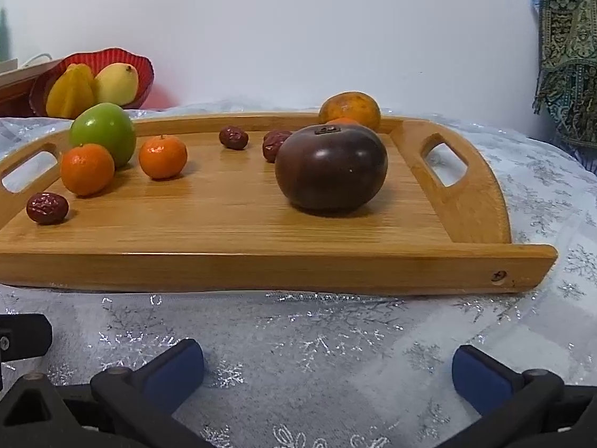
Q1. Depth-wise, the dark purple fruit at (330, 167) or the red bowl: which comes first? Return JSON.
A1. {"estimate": "dark purple fruit"}

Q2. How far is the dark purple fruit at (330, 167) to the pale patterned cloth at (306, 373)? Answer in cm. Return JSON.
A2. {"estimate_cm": 10.8}

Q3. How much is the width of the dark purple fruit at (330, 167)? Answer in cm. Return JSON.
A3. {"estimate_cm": 6.2}

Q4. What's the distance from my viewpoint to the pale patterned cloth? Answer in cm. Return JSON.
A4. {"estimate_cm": 14.6}

